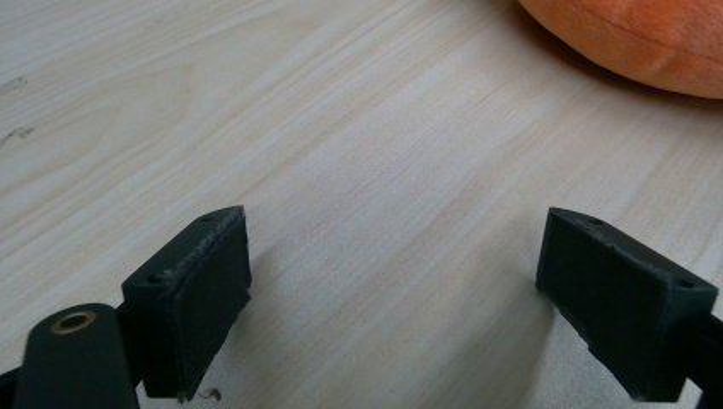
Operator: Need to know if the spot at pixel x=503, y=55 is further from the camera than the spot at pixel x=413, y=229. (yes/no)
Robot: Yes.
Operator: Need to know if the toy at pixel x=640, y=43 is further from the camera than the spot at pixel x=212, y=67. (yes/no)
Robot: No.
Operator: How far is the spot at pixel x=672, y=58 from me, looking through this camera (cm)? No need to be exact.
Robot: 12 centimetres.
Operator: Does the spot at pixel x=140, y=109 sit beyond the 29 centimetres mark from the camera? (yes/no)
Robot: No.
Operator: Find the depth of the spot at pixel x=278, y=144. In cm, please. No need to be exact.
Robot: 13 centimetres.
